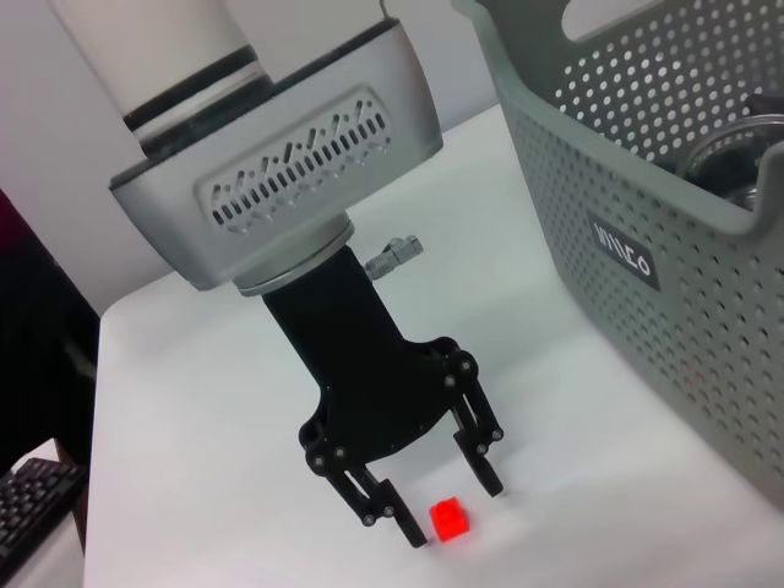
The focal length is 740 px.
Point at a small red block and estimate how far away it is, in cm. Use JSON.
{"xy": [450, 518], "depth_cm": 37.0}
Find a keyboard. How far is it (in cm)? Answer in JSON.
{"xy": [31, 496], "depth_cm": 87.1}
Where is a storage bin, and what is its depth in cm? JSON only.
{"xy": [686, 306], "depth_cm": 29.4}
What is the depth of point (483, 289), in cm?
52.1
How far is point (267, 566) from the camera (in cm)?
40.6
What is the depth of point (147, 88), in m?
0.251
